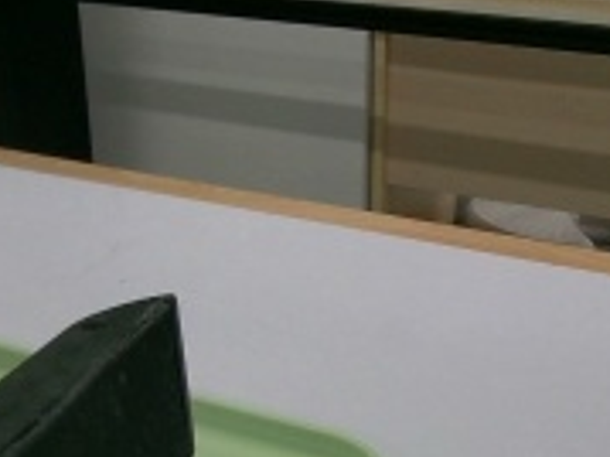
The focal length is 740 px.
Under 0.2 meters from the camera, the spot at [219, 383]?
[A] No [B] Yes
A
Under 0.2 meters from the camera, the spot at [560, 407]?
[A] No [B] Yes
A
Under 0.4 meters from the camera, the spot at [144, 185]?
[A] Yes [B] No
B
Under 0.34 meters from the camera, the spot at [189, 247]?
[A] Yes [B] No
B
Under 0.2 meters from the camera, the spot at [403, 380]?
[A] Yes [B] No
B
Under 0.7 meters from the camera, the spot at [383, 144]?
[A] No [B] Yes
A
